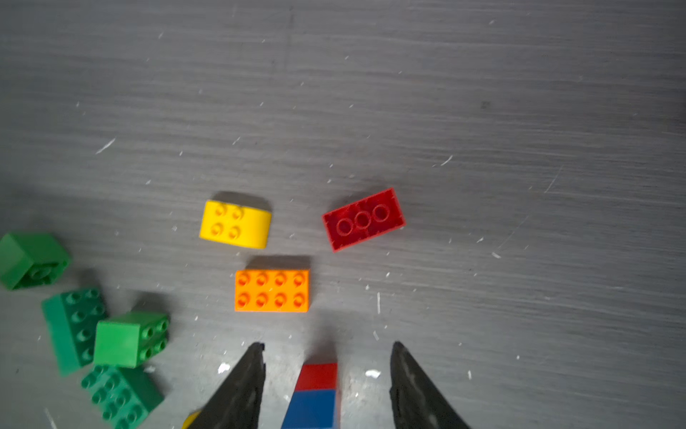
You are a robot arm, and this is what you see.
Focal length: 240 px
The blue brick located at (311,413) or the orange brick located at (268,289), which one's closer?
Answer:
the blue brick
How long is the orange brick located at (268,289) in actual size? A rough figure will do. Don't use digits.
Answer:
sixty-two millimetres
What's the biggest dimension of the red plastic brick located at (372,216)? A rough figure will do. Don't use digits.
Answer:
sixty-two millimetres
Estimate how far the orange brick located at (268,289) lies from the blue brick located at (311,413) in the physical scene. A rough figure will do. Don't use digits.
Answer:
eighty-six millimetres
